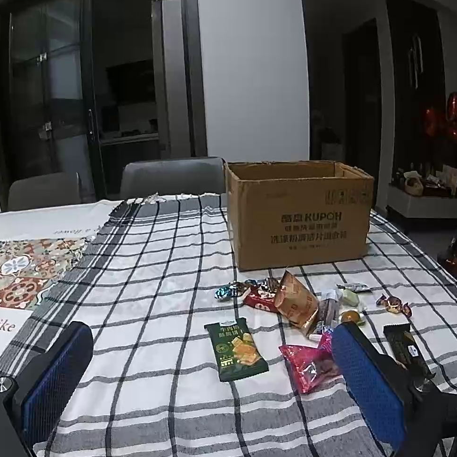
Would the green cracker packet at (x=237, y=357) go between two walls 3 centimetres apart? No
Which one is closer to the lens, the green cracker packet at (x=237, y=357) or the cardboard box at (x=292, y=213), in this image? The green cracker packet
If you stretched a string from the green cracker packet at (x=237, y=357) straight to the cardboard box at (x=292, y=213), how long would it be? About 23.6 centimetres
